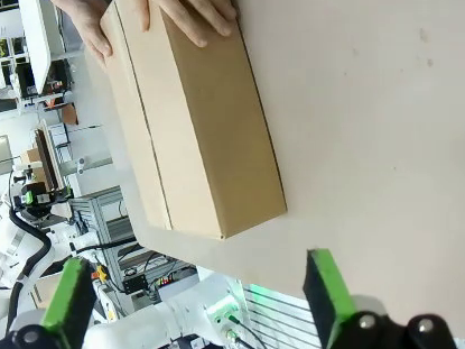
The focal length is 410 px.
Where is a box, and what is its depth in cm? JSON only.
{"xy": [196, 135], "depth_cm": 45.3}
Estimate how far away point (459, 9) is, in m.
0.244
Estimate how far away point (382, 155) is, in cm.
35.0
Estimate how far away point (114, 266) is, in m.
2.329
